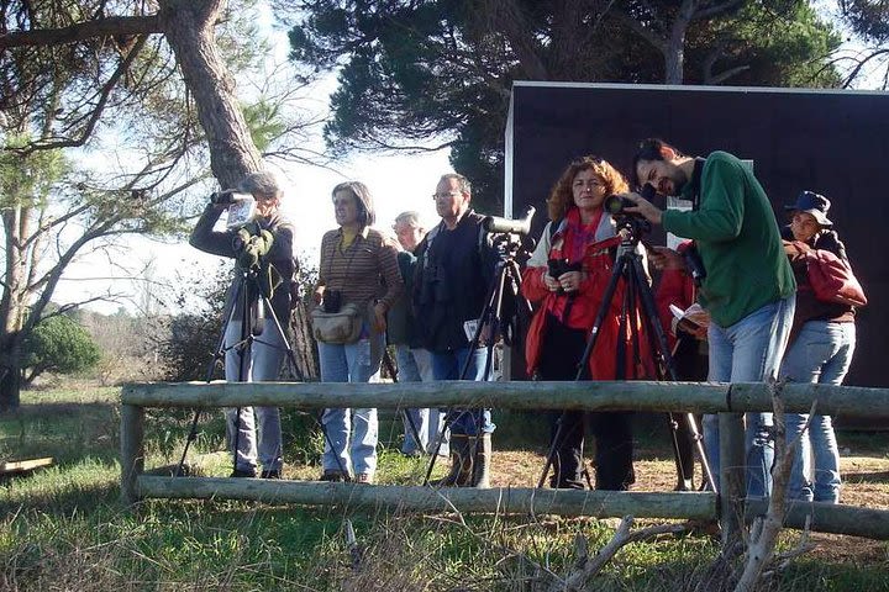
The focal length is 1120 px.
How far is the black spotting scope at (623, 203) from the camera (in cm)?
460.9
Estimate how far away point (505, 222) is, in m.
5.586
